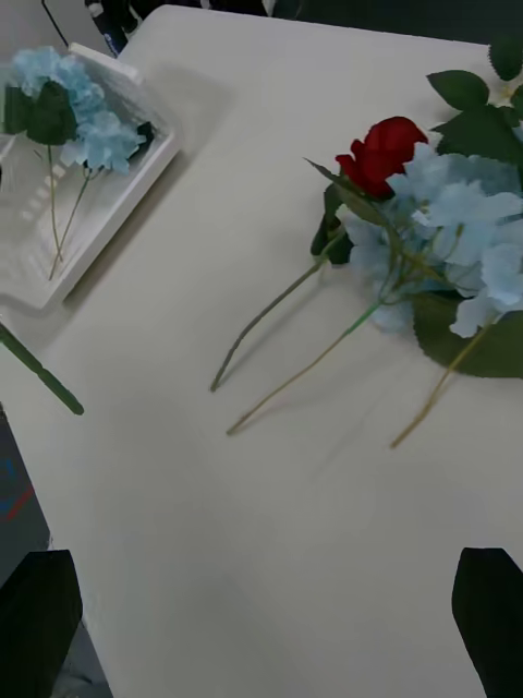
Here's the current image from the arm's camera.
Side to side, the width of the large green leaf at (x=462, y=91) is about 46 millimetres.
